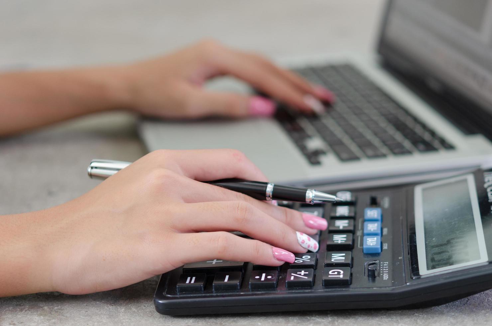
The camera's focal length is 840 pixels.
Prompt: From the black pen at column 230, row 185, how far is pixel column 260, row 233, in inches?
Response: Looks like 1.4 in.

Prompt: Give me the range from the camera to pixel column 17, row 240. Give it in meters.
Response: The camera is 0.429 m from pixel column 17, row 240.

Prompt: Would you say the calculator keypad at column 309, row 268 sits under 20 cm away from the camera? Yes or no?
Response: No.

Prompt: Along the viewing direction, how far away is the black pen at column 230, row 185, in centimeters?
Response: Estimated at 44.9 cm.

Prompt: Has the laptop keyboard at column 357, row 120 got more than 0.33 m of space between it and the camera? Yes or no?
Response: Yes.

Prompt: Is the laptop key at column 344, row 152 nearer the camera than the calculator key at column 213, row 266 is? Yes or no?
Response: No.

